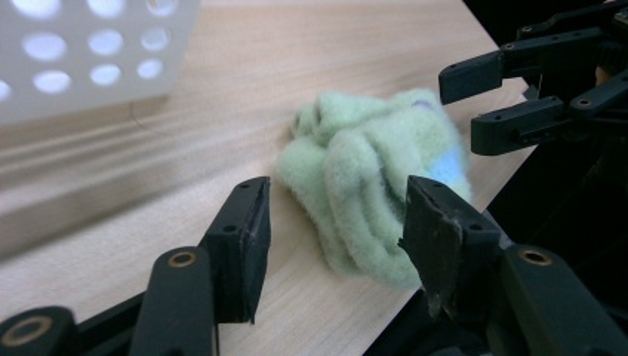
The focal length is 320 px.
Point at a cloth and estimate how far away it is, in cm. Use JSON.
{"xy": [369, 141], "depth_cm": 13.2}
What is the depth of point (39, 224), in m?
0.10
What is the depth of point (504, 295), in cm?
6.4
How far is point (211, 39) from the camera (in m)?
0.17
